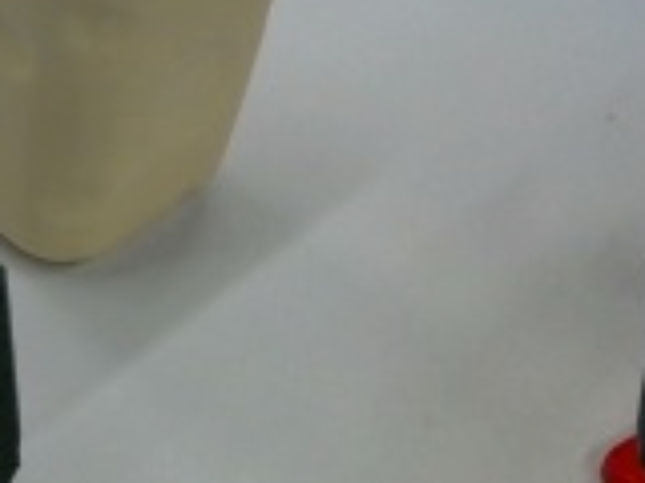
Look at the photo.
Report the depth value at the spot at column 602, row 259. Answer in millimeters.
346 millimeters
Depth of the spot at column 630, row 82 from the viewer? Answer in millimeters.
441 millimeters
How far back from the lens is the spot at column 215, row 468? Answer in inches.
9.3 inches
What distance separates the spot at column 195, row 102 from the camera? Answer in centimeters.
24.4 centimeters
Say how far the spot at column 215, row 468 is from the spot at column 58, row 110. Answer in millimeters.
104 millimeters
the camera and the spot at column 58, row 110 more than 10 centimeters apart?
yes
